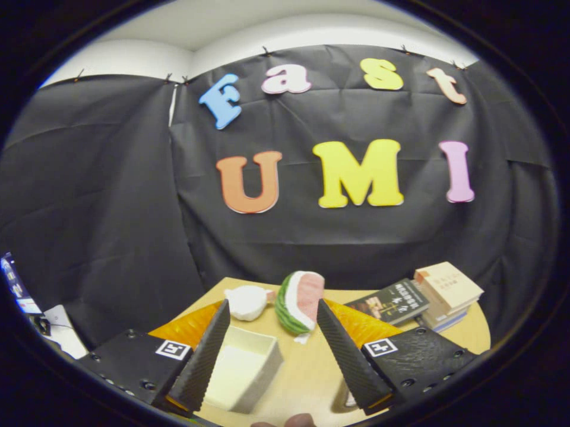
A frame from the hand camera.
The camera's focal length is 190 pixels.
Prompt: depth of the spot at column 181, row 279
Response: 0.943 metres

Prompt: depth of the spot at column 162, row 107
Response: 0.810 metres

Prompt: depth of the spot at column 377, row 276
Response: 0.755 metres

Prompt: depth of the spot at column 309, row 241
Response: 0.828 metres

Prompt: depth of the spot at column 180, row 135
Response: 0.894 metres

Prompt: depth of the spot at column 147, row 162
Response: 0.807 metres

